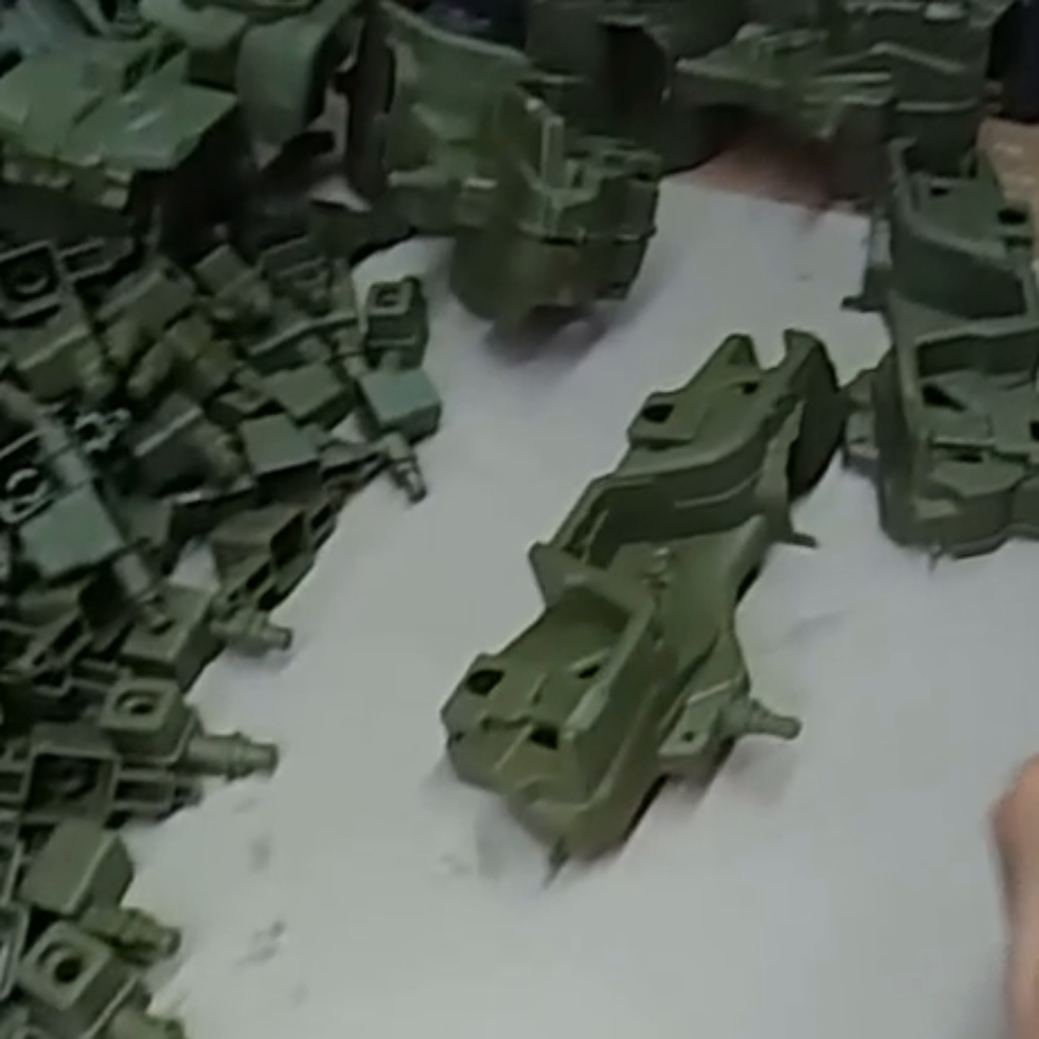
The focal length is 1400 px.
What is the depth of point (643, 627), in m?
0.37
